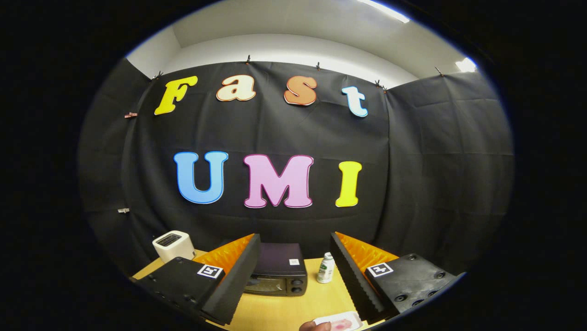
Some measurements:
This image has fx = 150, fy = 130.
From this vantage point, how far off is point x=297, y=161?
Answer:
It's roughly 0.829 m from the lens.
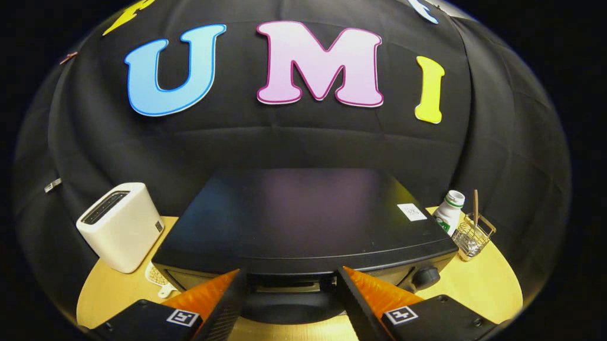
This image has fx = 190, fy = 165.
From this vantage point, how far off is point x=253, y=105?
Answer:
It's roughly 0.490 m from the lens.
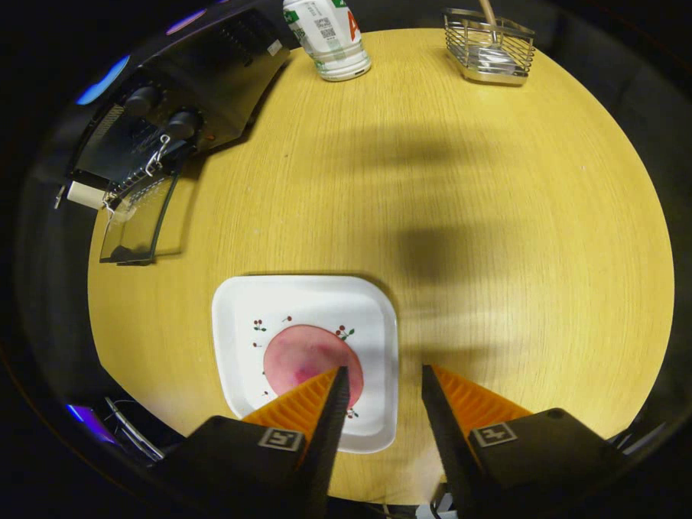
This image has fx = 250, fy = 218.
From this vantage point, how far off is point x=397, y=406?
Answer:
It's roughly 0.148 m from the lens.
